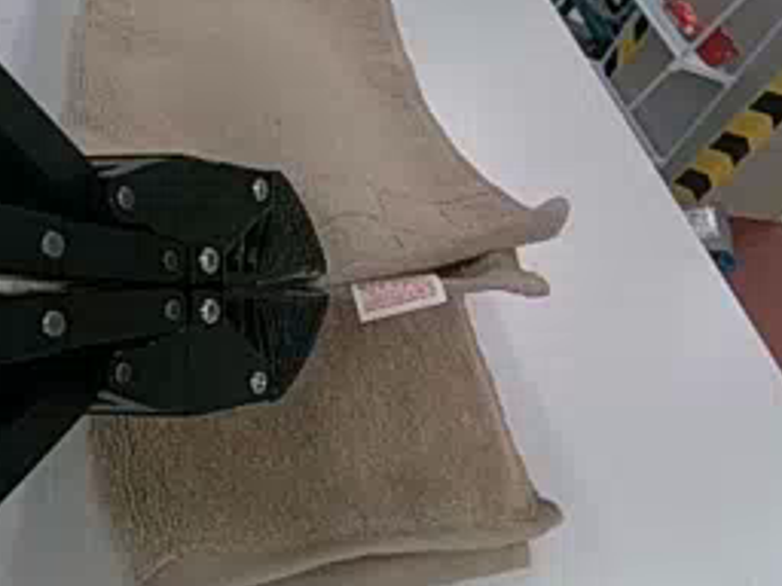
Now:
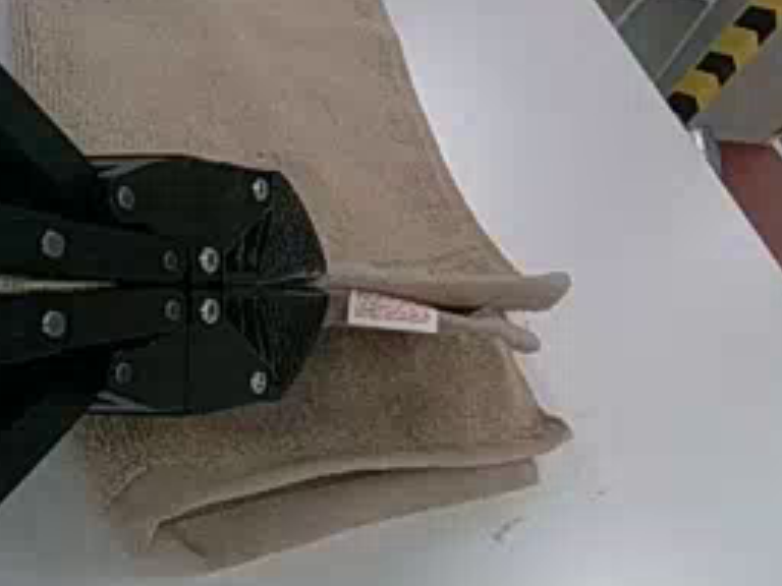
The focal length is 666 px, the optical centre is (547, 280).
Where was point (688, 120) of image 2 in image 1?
[700, 197]
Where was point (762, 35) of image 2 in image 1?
[776, 119]
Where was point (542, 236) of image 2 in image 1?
[578, 402]
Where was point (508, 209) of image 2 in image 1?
[546, 373]
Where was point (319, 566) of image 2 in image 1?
out of view
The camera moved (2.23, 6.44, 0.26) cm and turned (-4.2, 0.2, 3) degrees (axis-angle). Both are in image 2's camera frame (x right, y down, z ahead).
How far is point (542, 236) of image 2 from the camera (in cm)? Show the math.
In image 1: (578, 402)
Lens distortion: small
Without the rotation = (578, 402) rotated by (4.2, -0.2, -3) degrees = (580, 350)
Parallax in y = 350 - 236 = 114 px
Pixels from centre = 350 - 280 = 70 px
Depth = (focal length * move down - pixels from centre * move ahead) / parallax = (666 * 6.44 - 70 * 0.26) / 114 = (4289.04 - 18.2) / 114 = 4270.84 / 114 = 37.5 cm
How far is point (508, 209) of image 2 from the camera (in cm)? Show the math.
In image 1: (546, 373)
Lens distortion: small
Without the rotation = (546, 373) rotated by (4.2, -0.2, -3) degrees = (547, 324)
Parallax in y = 324 - 209 = 115 px
Pixels from centre = 324 - 280 = 44 px
Depth = (focal length * move down - pixels from centre * move ahead) / parallax = (666 * 6.44 - 44 * 0.26) / 115 = (4289.04 - 11.44) / 115 = 4277.6 / 115 = 37.2 cm
